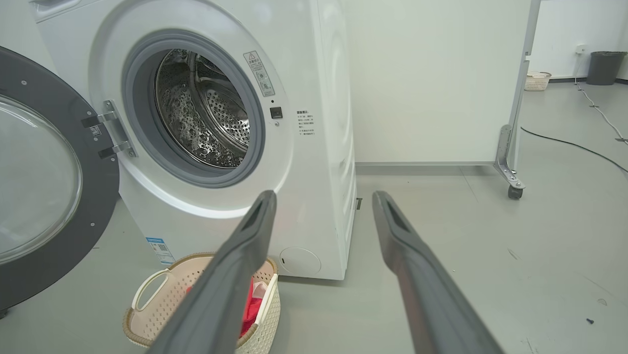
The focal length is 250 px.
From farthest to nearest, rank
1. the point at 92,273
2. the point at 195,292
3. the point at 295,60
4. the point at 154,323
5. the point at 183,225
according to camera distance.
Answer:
the point at 92,273 > the point at 183,225 > the point at 154,323 > the point at 295,60 > the point at 195,292

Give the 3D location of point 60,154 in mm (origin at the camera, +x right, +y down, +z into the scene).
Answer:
(-468, -42, 437)

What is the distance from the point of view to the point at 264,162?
51.8cm

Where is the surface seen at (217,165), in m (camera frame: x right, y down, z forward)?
(-0.252, -0.029, 0.641)

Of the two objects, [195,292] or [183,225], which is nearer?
[195,292]

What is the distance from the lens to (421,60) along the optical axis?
0.931 m

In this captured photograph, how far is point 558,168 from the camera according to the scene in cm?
93.8

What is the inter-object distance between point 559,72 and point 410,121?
2.517 meters

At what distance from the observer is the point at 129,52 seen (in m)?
0.508

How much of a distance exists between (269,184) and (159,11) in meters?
0.366

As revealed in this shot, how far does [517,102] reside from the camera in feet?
3.079

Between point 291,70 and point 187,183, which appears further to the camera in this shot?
point 187,183

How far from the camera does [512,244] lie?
2.097 ft

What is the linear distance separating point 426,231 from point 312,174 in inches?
18.18

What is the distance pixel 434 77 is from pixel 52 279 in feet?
4.022

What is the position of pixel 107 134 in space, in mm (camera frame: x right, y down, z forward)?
(-465, -96, 545)

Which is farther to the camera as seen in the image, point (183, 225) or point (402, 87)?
point (402, 87)

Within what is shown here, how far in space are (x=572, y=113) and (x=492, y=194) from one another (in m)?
1.208

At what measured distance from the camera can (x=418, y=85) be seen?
966 mm

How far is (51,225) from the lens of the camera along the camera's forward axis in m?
0.420

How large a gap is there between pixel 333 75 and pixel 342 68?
13.3 centimetres

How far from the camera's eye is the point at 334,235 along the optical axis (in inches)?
21.79

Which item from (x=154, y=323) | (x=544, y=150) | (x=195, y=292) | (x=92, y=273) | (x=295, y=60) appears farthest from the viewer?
(x=544, y=150)
